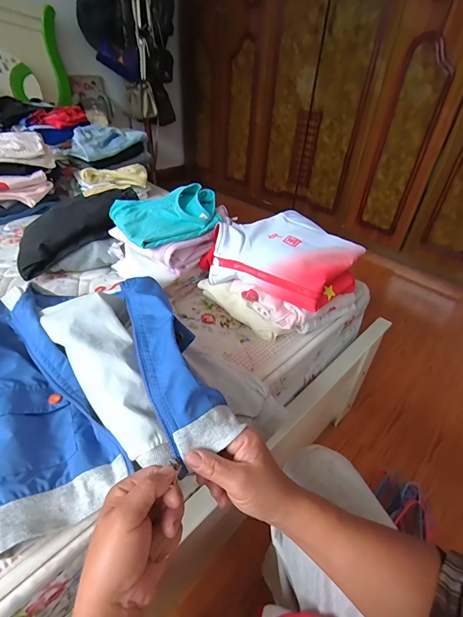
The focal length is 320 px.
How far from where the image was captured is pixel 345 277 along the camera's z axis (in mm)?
633

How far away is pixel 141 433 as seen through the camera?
0.35 meters

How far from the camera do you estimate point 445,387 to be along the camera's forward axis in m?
1.46

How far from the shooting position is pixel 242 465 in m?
0.32

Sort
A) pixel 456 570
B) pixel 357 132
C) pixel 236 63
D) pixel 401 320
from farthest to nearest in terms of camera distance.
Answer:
pixel 236 63
pixel 357 132
pixel 401 320
pixel 456 570

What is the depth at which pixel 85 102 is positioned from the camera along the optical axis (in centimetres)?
207.8

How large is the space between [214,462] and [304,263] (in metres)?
0.36

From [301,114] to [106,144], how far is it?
1897 mm

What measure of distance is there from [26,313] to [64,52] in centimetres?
230.4

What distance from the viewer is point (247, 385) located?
0.46 meters

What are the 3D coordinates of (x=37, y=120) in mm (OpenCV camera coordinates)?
(-599, -582, 1000)

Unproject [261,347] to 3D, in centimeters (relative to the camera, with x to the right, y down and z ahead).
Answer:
(5.3, 6.8, 56.7)

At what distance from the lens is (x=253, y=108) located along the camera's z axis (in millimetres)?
2450

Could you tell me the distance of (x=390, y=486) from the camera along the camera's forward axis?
3.004ft

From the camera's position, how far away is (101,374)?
398 mm

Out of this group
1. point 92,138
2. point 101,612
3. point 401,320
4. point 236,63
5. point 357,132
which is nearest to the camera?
point 101,612

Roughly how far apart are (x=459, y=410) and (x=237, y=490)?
145.7 cm

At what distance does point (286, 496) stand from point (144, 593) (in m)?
0.14

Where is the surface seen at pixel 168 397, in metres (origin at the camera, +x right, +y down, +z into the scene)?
(-0.066, 0.094, 0.343)

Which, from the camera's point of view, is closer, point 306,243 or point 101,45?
point 306,243

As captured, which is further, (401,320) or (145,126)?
(145,126)

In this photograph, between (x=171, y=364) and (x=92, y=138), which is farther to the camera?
(x=92, y=138)

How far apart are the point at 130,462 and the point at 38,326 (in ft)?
0.83
